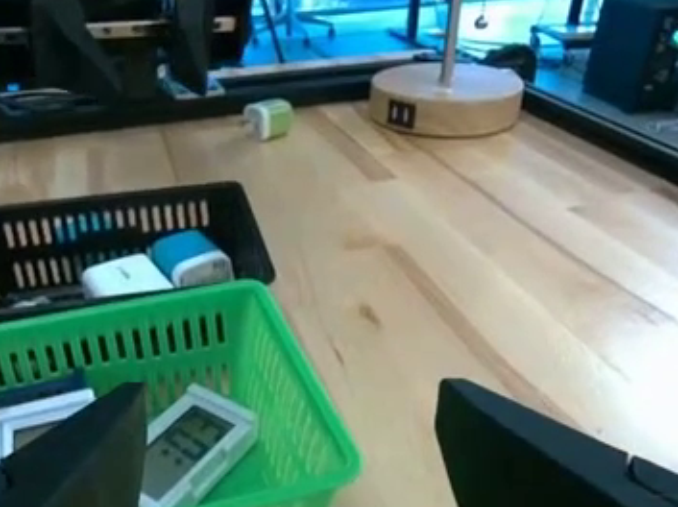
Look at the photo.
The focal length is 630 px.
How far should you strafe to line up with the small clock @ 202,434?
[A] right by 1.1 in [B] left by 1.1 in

[B] left by 1.1 in

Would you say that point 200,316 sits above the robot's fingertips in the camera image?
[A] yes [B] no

[A] yes

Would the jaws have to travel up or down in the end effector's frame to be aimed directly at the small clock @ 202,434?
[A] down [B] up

[A] down

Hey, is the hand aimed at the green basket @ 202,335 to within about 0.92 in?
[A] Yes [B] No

[B] No

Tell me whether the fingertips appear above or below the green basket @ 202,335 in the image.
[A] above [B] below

[B] below

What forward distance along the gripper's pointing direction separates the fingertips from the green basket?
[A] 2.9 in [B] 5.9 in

[B] 5.9 in

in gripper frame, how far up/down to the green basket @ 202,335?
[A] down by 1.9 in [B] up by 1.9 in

[A] down by 1.9 in

